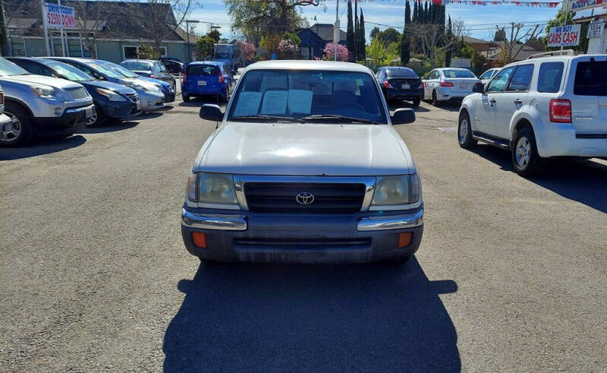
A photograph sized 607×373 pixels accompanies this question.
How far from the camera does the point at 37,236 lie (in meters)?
4.73

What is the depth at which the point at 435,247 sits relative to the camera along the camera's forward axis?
4.61 metres

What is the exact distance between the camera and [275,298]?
3.57 m

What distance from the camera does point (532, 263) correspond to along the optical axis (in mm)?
4281

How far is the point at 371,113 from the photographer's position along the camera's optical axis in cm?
470

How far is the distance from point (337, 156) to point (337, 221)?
0.51 metres

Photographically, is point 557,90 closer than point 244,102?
No

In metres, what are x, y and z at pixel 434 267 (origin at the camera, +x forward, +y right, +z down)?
(4.18, 1.15, 0.71)

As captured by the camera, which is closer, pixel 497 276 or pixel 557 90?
pixel 497 276

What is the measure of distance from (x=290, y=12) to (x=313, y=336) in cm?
5473

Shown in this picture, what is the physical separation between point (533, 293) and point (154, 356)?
284 centimetres

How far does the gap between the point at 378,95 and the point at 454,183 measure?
288cm

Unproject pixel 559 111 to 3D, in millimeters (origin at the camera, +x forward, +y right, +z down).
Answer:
(6656, 3579, -1050)

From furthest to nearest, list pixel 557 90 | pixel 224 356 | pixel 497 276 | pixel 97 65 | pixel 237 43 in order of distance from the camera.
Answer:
pixel 237 43, pixel 97 65, pixel 557 90, pixel 497 276, pixel 224 356

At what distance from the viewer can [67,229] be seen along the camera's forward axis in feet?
16.3

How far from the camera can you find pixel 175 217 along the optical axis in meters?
5.35

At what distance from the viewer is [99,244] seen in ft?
15.0

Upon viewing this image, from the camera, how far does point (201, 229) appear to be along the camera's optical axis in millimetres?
3373

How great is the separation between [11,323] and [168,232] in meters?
1.87

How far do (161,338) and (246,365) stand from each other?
628mm

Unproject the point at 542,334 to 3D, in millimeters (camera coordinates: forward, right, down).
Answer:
(3150, 1578, 979)

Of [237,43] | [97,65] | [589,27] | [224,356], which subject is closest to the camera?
[224,356]

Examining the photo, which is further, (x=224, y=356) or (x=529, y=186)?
(x=529, y=186)
